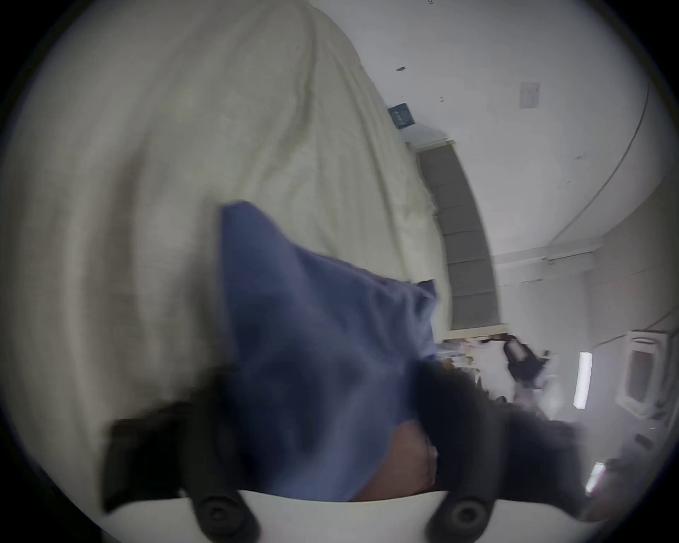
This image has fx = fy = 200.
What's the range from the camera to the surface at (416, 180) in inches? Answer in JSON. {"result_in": 33.9}
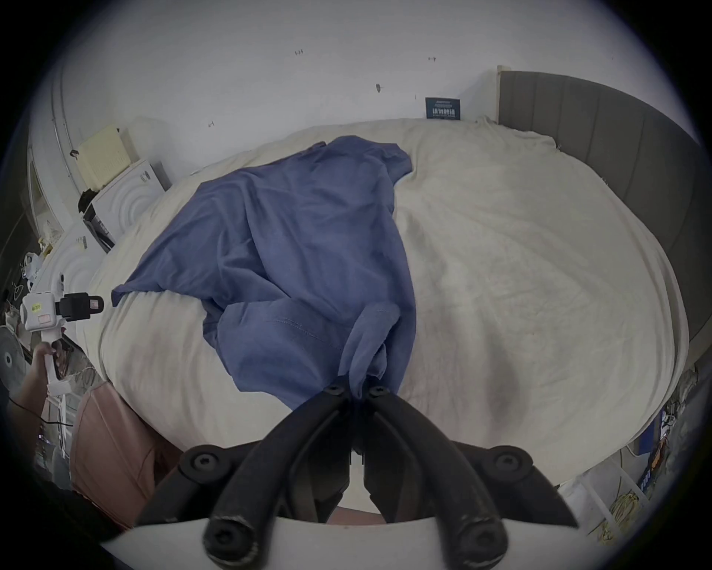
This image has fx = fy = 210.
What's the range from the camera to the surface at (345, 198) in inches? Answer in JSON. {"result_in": 10.2}
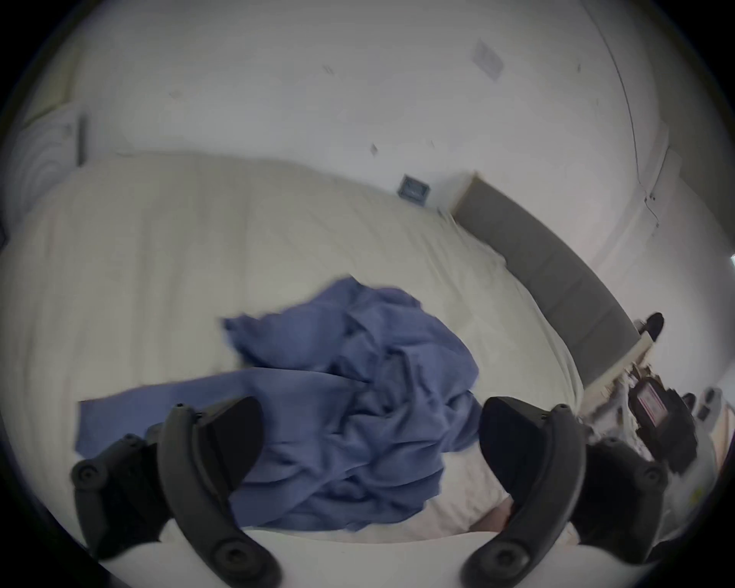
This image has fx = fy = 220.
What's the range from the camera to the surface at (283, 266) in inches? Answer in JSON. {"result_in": 14.0}
